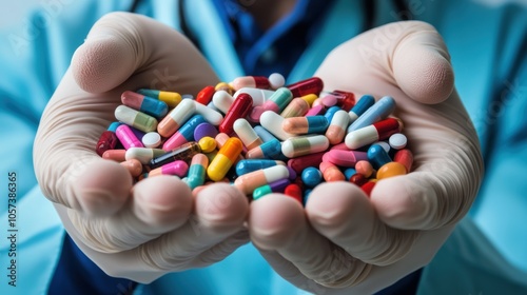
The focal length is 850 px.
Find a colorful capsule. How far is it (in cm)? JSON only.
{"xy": [372, 133], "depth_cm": 34.2}
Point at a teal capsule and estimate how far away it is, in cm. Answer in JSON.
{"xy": [254, 165], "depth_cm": 32.4}
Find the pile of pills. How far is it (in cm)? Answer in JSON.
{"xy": [257, 137], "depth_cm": 34.4}
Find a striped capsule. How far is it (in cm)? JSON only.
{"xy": [260, 178], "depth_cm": 31.4}
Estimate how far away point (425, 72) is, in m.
0.334
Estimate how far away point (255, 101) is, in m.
0.369
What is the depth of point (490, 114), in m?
0.434
